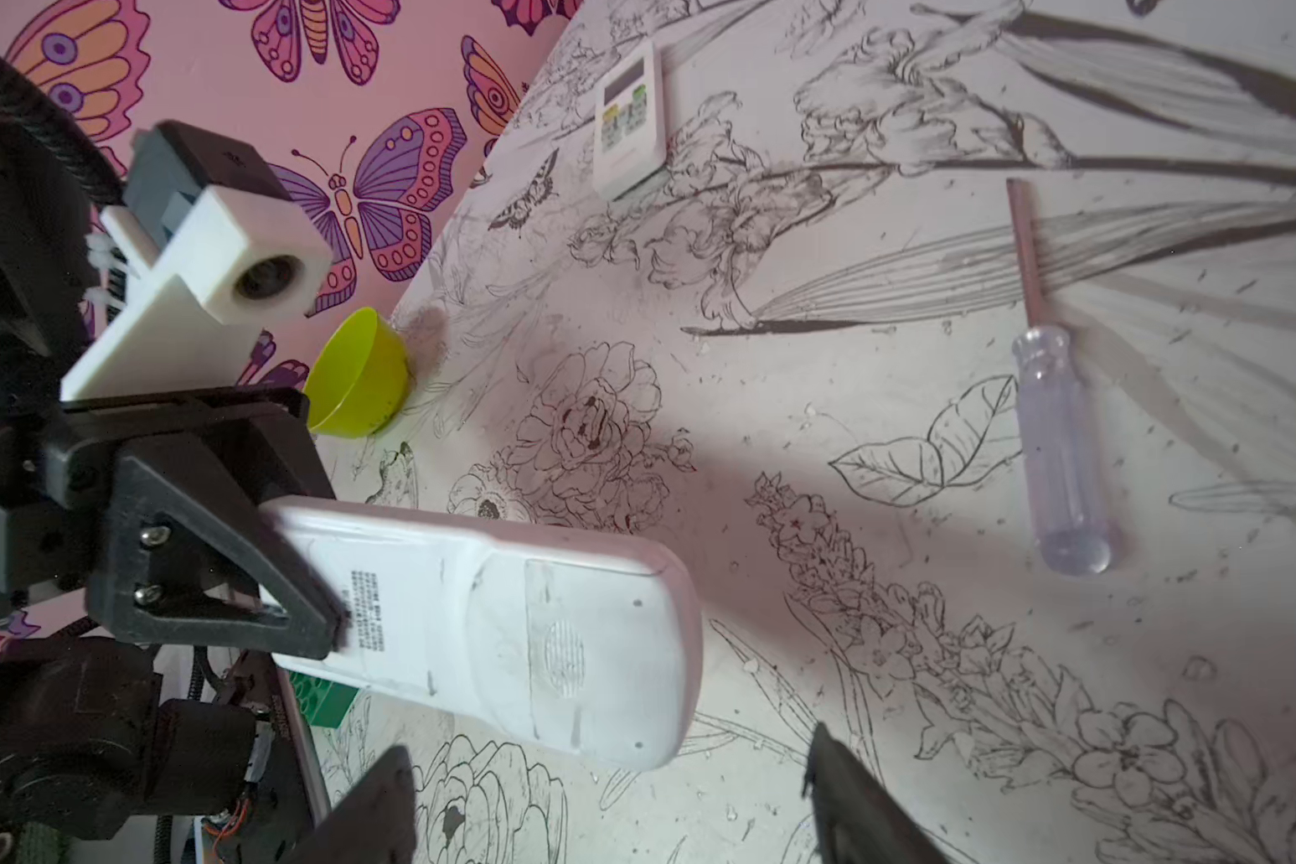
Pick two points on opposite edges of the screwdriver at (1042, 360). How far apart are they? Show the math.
Actual size ~ 14.3 cm
Edge pixels: (1010, 178), (1080, 575)
Size in pixels = sqrt((1080 - 1010)**2 + (575 - 178)**2) = 403 px
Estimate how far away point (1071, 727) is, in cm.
15.3
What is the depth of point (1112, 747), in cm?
14.7
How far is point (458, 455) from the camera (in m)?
0.403
